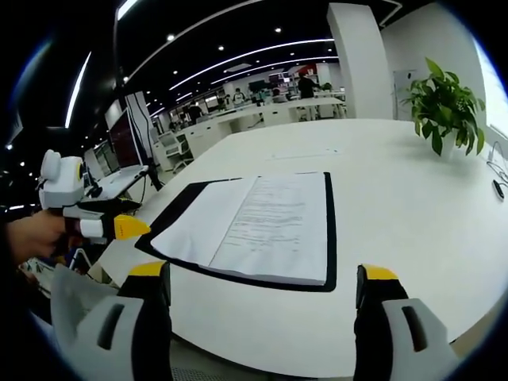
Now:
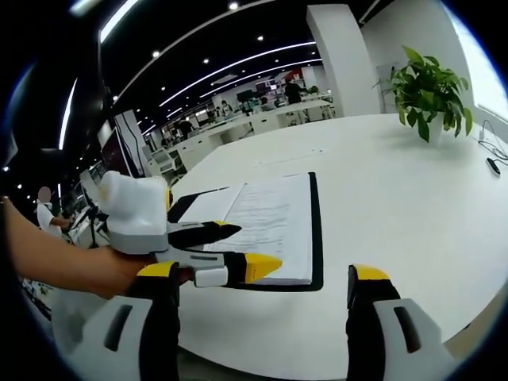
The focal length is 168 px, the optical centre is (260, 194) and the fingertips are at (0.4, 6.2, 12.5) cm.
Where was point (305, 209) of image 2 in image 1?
[321, 210]
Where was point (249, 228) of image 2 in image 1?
[263, 223]
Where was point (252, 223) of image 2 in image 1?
[265, 219]
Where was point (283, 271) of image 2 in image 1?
[298, 271]
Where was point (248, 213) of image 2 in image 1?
[261, 207]
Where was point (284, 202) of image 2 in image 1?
[299, 200]
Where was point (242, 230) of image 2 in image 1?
[256, 225]
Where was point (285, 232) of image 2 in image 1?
[300, 232]
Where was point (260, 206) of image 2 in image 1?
[275, 202]
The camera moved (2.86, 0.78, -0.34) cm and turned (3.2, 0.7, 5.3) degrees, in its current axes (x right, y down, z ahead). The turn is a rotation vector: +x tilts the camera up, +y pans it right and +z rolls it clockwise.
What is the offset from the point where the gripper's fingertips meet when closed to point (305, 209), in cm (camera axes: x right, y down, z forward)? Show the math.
Same point in image 1: (321, 210)
Lens distortion: small
Without the rotation = (321, 210) rotated by (-3.2, -0.7, -5.3) degrees = (321, 214)
Shift in x = 321 − 305 = 16 px
Pixels from centre = 321 − 260 = 61 px
Depth = (focal length × move right − pixels from centre × move ahead) ÷ shift = (168 × 2.86 − 61 × (-0.34)) ÷ 16 = (480.48 − (-20.74)) ÷ 16 = 501.22 ÷ 16 = 31.3 cm
Right of the camera ≈ 8.8 cm
Down from the camera ≈ 2.9 cm
From the fingertips = (right, down, depth) − fingertips = (8.8, 2.9, 31.3) − (0.4, 6.2, 12.5) = (8.4, -3.3, 18.8) cm
Between the fingers? no
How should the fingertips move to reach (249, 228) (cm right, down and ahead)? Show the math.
Same point in image 1: (263, 223)
Lens distortion: small
Without the rotation = (263, 223) rotated by (-3.2, -0.7, -5.3) degrees = (264, 232)
Shift in x = 264 − 249 = 15 px
Pixels from centre = 264 − 260 = 4 px
Depth = (focal length × move right − pixels from centre × move ahead) ÷ shift = (168 × 2.86 − 4 × (-0.34)) ÷ 15 = (480.48 − (-1.36)) ÷ 15 = 481.84 ÷ 15 = 32.1 cm
Right of the camera = (x − centre x) × depth ÷ focal length = (249 − 260) × 32.1 ÷ 168 = -2.1 cm
Down from the camera = (y − centre y) × depth ÷ focal length = (228 − 194) × 32.1 ÷ 168 = 6.5 cm
From the fingertips = (right, down, depth) − fingertips = (-2.1, 6.5, 32.1) − (0.4, 6.2, 12.5) = (-2.5, 0.3, 19.6) cm
Between the fingers? no
